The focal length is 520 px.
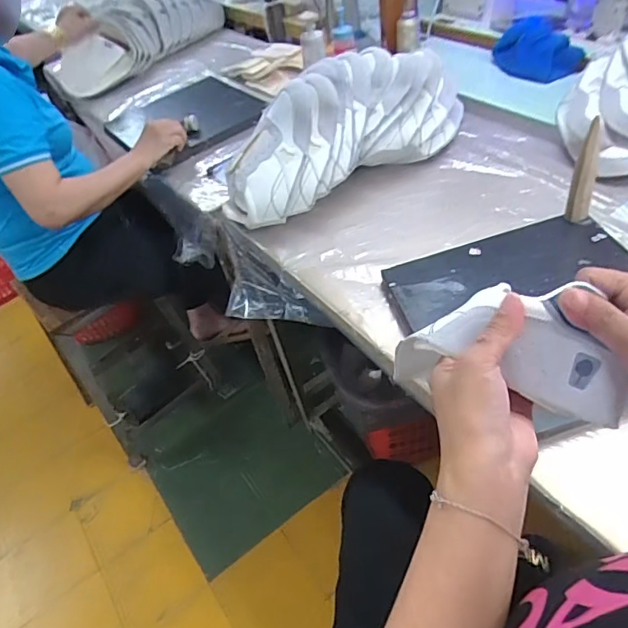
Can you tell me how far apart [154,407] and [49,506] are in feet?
1.26

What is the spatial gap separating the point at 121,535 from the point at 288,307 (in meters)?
0.77

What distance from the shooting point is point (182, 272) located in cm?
106.4

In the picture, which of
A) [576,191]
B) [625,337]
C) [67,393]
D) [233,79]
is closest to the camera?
[625,337]

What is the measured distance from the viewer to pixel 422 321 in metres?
0.66

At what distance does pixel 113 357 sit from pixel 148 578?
65.9 centimetres

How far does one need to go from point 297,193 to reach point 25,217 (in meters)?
0.52

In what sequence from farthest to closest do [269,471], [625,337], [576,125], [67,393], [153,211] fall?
[67,393] > [269,471] > [153,211] > [576,125] > [625,337]

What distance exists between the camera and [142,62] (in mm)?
1442

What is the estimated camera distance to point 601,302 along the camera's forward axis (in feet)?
1.05

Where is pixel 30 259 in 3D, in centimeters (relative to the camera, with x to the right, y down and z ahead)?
(-56.5, -10.9, 103.3)

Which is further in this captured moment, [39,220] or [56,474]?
[56,474]

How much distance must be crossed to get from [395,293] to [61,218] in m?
0.62

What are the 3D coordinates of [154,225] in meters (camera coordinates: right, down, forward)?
(-0.347, -0.192, 1.128)

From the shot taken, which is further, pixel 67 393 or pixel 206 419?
pixel 67 393

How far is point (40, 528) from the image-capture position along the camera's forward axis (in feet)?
4.41

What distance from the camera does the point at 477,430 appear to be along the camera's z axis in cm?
30.8

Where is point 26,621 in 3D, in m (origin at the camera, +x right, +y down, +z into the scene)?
(-0.654, 0.699, 1.183)

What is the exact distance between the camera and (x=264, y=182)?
2.689 feet

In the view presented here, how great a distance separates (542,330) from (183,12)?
5.065 ft

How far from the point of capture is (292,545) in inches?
47.66

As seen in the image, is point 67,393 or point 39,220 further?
point 67,393

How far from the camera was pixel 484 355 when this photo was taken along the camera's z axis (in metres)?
0.33
